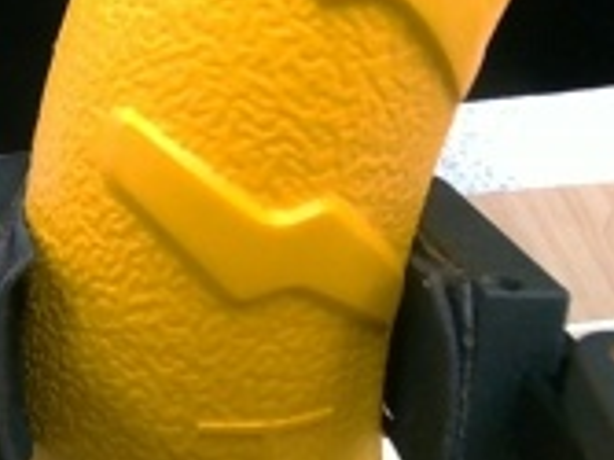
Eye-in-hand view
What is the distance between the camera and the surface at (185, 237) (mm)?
71 millimetres
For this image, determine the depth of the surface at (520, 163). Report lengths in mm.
1397 millimetres
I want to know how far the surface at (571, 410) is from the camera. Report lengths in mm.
76 millimetres
